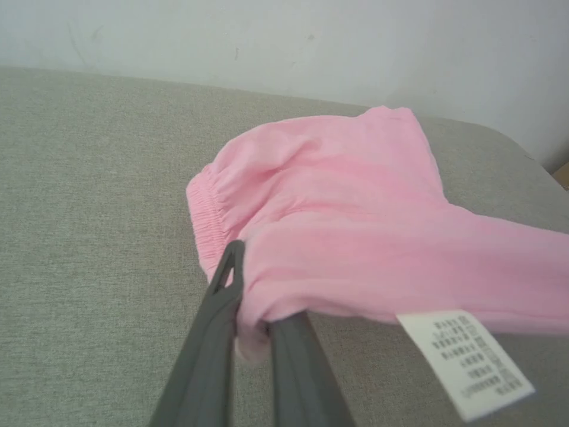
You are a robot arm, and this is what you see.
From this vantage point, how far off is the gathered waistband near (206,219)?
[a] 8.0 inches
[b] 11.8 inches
a
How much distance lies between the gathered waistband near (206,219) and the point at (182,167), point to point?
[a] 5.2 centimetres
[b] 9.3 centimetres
b
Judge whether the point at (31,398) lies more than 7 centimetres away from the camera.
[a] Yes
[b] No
a
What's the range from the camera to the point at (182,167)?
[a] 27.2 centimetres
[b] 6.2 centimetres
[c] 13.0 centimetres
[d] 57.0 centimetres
a
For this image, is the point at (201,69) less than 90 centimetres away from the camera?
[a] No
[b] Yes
b
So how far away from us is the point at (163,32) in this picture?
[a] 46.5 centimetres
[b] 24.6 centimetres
a
